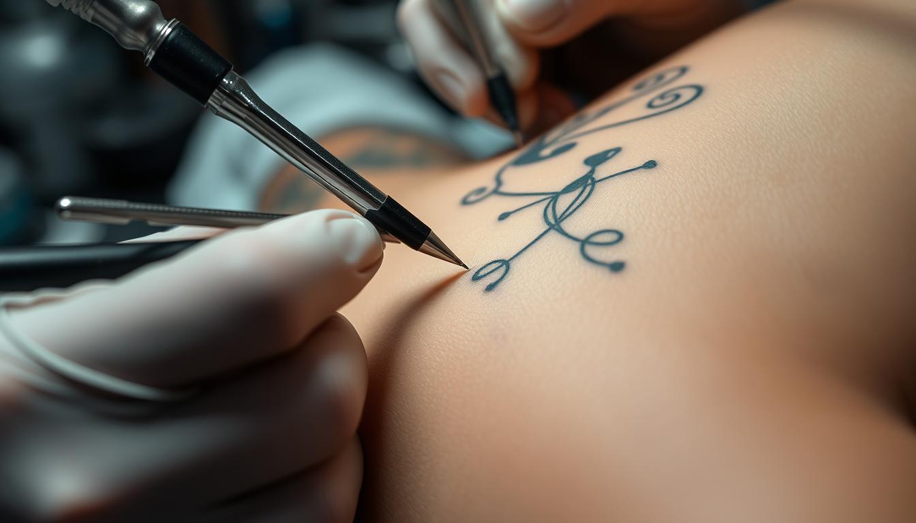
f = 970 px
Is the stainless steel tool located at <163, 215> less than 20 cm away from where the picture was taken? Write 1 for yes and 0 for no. 0
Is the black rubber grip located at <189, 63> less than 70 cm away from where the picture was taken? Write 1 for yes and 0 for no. 1
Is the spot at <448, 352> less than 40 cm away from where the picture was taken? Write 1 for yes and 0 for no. 1
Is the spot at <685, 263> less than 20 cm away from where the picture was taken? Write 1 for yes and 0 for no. 0
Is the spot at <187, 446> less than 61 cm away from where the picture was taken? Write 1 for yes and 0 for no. 1
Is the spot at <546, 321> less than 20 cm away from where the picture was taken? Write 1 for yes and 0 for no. 0
